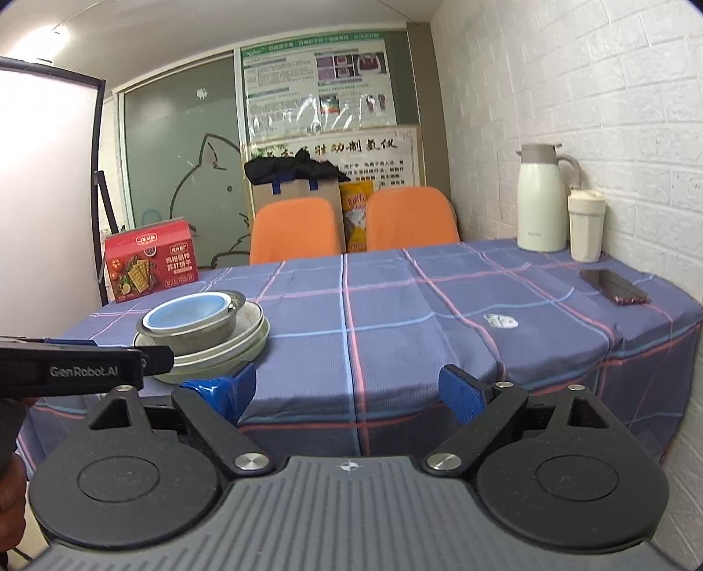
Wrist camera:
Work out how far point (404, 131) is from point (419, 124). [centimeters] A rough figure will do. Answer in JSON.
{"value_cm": 9}
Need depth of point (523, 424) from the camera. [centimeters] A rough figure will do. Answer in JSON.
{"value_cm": 8}
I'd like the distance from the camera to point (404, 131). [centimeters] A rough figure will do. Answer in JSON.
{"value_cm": 155}
